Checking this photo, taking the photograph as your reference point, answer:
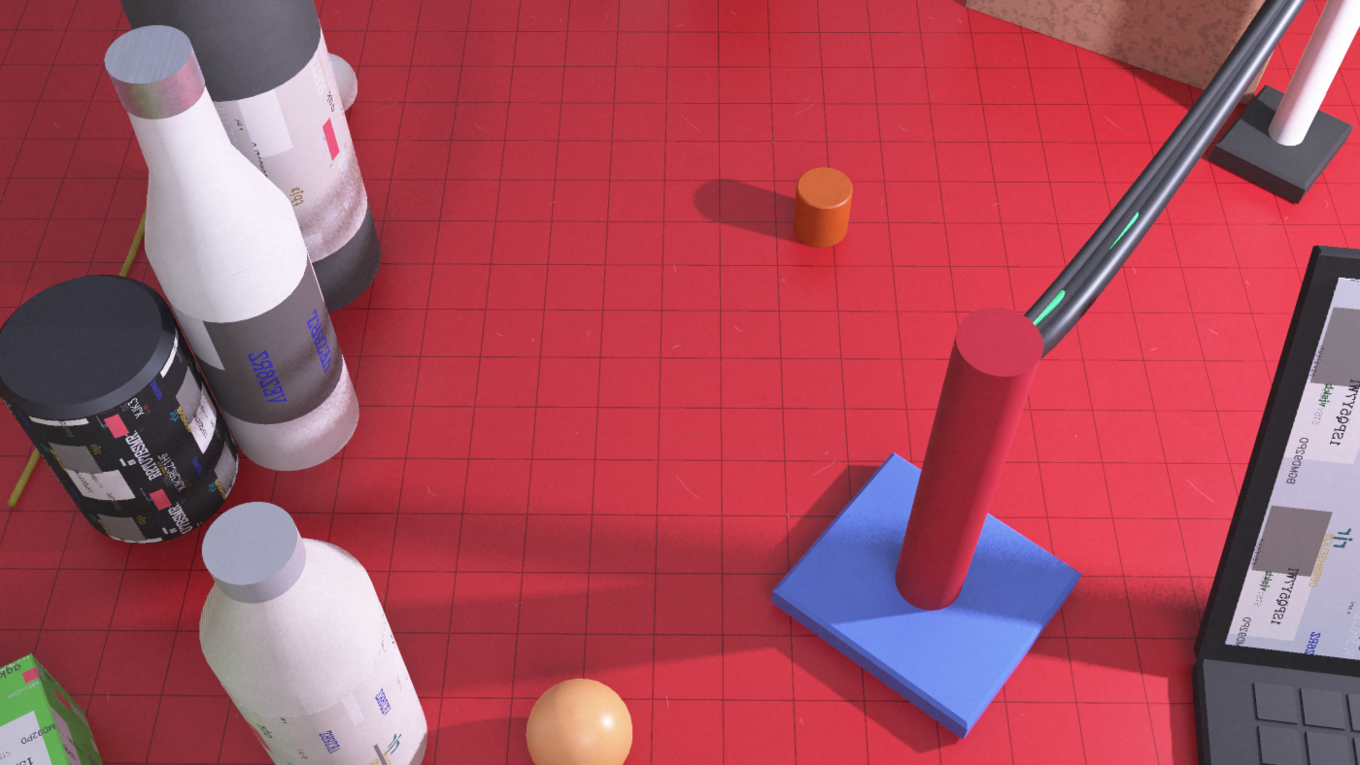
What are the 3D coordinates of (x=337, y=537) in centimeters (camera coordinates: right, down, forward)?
(-15.7, 7.1, 65.2)

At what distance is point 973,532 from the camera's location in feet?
1.840

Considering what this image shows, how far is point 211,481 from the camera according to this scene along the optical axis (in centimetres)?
64.1

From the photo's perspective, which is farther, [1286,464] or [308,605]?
[1286,464]

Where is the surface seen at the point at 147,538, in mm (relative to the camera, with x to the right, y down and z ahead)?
(-240, 70, 642)

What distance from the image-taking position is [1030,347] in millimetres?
477

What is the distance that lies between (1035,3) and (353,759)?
57.1cm

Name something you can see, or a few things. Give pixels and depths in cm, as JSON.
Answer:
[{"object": "ball", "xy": [579, 725], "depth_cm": 55.5}, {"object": "bottle", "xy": [232, 263], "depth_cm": 55.6}]

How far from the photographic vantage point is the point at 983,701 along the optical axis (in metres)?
0.589

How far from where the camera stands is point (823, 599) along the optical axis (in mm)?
616

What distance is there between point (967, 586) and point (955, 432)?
137 millimetres

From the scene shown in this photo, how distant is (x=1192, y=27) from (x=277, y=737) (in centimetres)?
60.4

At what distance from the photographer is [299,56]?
60.8 cm

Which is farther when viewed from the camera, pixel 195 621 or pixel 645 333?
pixel 645 333

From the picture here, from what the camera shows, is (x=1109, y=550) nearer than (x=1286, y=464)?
No

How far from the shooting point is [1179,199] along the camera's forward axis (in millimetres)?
768

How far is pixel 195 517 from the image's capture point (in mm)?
645

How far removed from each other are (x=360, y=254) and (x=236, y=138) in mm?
111
